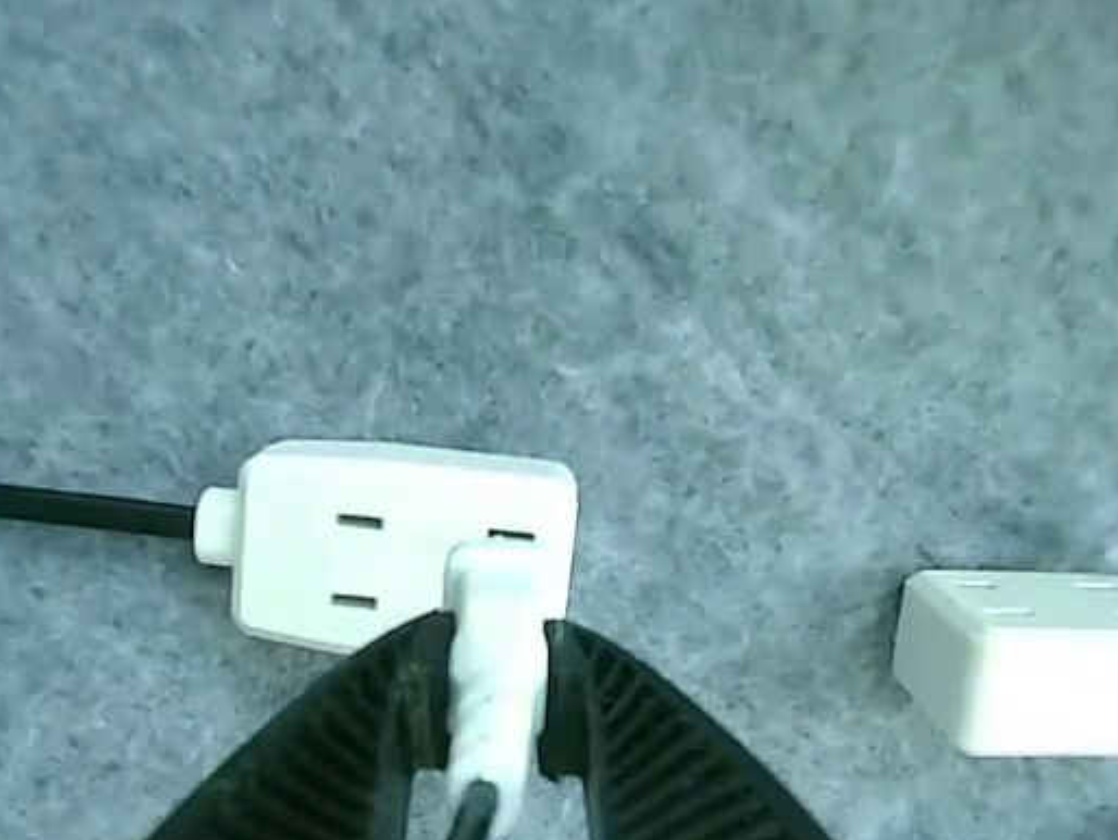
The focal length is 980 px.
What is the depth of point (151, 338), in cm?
15.5
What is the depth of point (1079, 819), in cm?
18.2
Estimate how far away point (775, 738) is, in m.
0.174
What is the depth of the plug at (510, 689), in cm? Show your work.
True size ≈ 1.2 cm
Endpoints: (449, 689), (547, 689)
Apparent size = 547 - 449 = 98 px
Distance from the camera = focal length · true size / apparent size = 980 · 1.2 / 98 = 12.0 cm
